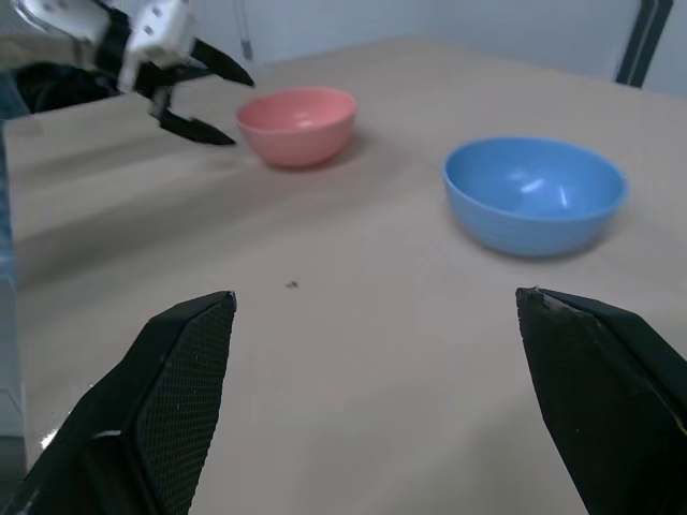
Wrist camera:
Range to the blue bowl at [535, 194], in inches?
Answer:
14.1
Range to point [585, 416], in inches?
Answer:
2.8
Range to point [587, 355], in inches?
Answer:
2.8
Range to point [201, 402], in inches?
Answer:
3.1
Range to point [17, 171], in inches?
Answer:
19.5
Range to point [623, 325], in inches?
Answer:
2.7
